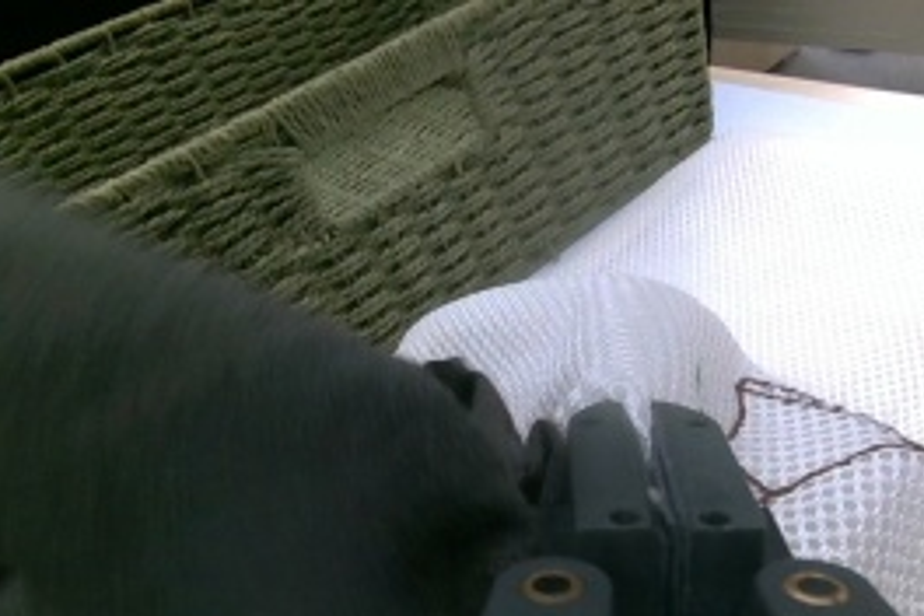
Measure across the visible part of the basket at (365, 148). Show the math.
Real size ≈ 36.5 cm
Opposite edges: (5, 171), (663, 171)
Size in pixels = 663 - 5 = 658 px
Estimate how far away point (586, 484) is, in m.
0.088
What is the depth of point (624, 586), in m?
0.081
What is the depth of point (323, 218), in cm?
29.4
